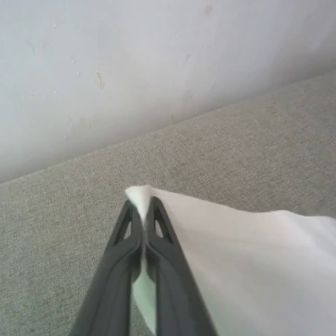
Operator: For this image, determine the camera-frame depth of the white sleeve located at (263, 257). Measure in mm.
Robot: Approx. 161 mm
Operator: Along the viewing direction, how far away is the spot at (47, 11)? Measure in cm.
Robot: Approx. 20.7 cm
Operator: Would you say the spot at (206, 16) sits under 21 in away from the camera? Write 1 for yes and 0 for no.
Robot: 1
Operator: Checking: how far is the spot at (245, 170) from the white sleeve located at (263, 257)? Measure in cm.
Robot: Approx. 7.3 cm
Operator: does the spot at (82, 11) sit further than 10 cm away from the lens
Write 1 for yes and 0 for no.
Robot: 1
